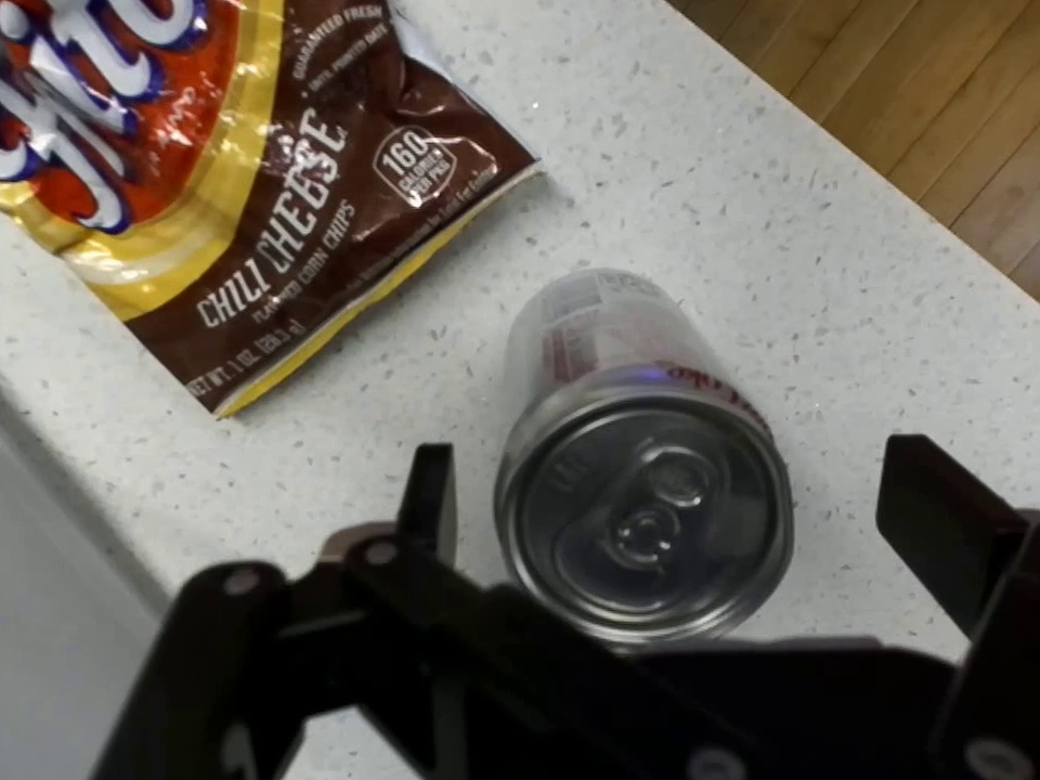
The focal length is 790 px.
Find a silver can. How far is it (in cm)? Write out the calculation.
Position in the image: (645, 494)
Endpoints: (503, 457), (780, 457)
Size in pixels = 780 - 503 = 277 px
Actual size ≈ 4.7 cm
Distance = focal length × actual size / size in pixels = 790 × 4.7 / 277 = 13.4 cm
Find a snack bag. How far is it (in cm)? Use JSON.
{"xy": [245, 160], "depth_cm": 19.5}
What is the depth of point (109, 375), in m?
0.233
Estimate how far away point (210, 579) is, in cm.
10.8
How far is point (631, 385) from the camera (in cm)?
13.2
